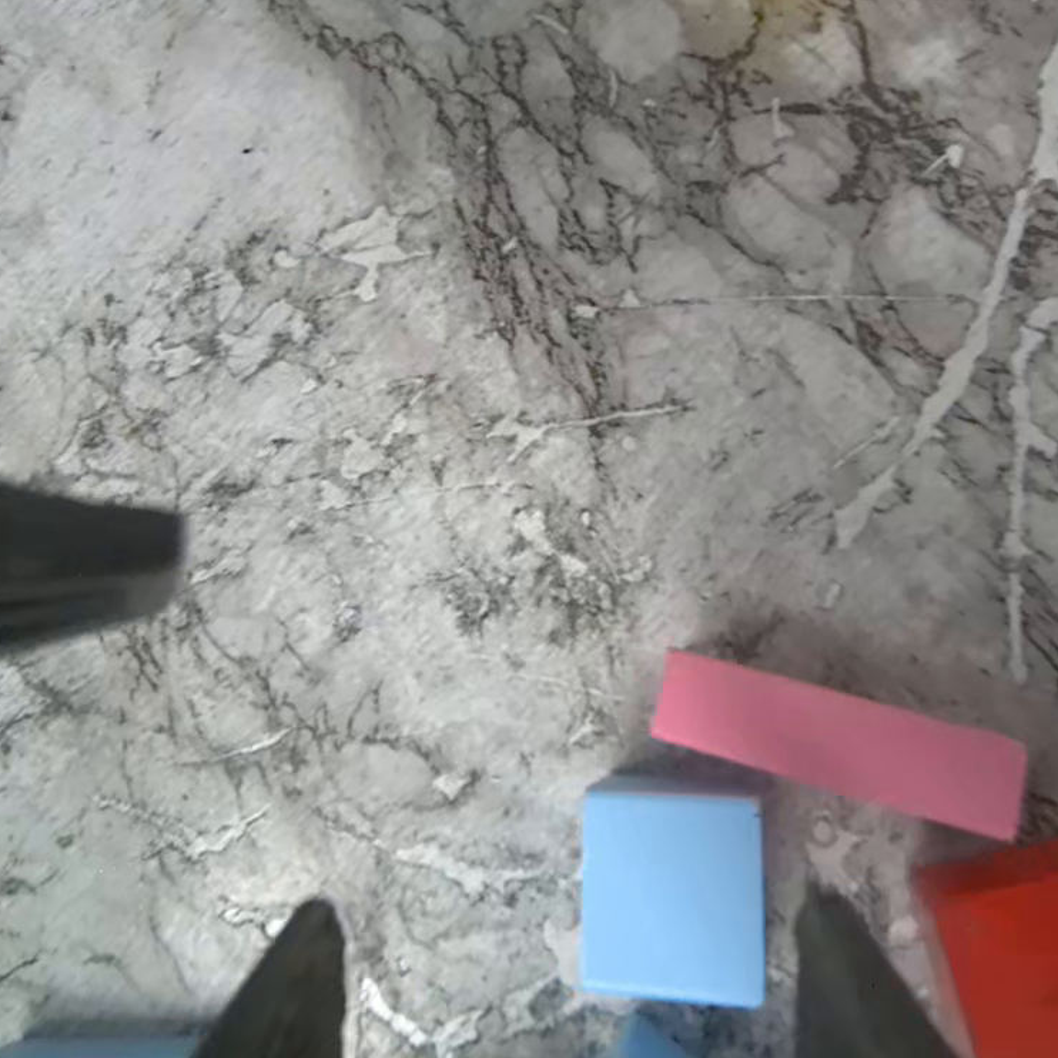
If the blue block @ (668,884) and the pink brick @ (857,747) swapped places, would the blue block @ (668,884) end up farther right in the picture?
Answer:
Yes.
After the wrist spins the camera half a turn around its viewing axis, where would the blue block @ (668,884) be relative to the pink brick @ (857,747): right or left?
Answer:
Right.
